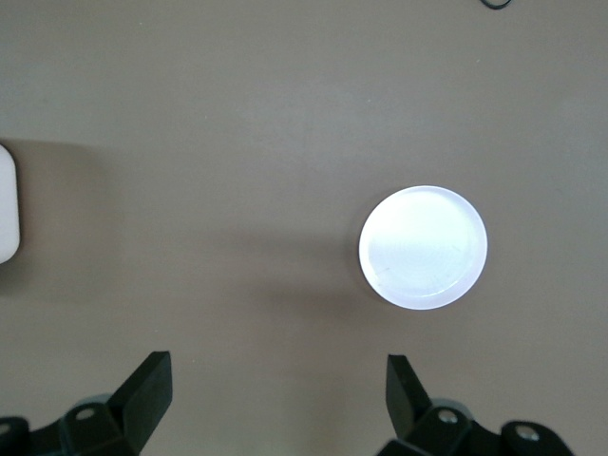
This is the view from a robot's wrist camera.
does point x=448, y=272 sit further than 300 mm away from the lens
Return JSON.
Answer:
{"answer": true}
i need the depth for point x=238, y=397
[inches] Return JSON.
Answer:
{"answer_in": 23.9}
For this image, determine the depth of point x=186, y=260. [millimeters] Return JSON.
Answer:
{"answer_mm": 576}
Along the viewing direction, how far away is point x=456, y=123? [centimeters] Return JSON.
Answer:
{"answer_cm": 52.5}
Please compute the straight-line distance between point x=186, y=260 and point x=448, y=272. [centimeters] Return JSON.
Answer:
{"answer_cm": 40.5}
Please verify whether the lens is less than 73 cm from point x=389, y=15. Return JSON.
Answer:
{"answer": true}
